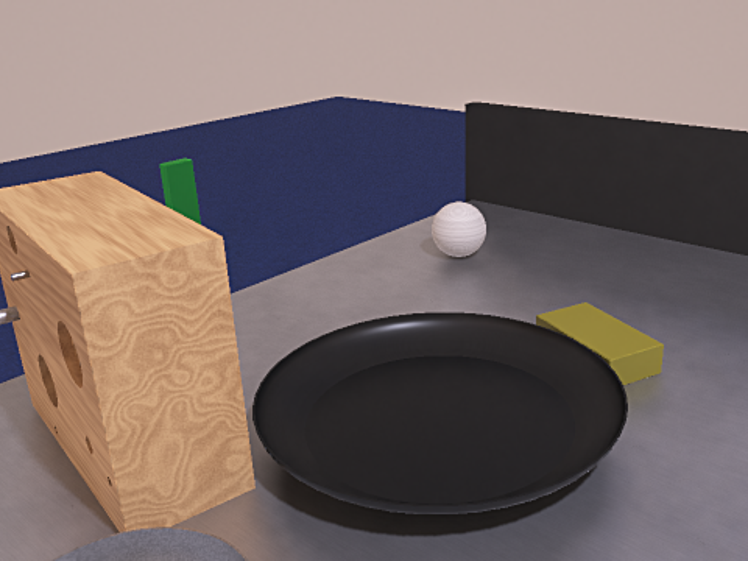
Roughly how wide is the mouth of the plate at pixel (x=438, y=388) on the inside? 23.7 centimetres
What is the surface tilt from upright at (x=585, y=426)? 66°
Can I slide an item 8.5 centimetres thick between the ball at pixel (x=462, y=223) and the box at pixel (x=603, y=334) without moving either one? Yes
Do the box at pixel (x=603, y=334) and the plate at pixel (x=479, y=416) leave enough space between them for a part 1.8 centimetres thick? No
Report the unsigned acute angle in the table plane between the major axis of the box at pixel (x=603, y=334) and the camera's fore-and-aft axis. 23°
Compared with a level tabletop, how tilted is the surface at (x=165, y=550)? 73°
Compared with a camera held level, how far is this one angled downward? 22°
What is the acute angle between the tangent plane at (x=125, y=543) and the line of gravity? 6°
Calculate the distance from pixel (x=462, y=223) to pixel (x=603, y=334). 24.1 centimetres
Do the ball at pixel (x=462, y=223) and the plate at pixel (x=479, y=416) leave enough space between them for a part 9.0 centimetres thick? Yes
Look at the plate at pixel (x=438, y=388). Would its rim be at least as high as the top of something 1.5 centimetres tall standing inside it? Yes
